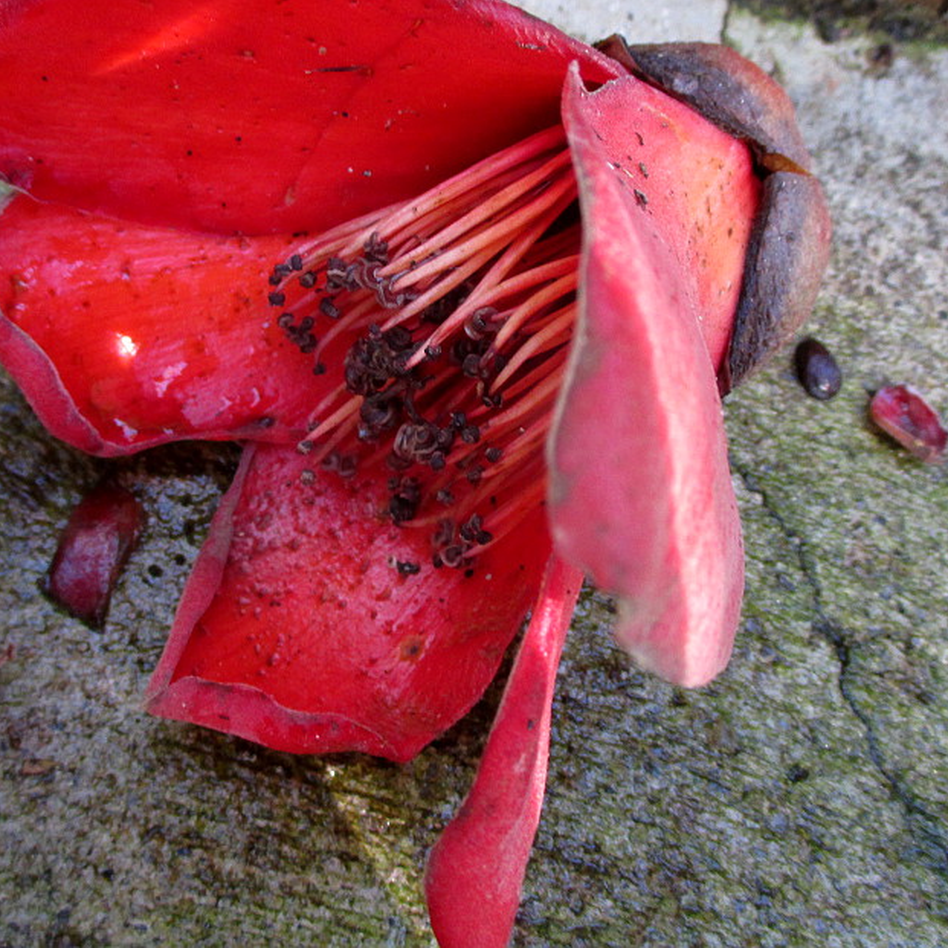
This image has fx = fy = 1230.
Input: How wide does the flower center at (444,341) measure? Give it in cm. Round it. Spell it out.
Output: five centimetres
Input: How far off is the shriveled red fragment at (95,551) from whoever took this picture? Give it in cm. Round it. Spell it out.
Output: fourteen centimetres
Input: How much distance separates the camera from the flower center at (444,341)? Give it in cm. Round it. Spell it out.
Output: fourteen centimetres
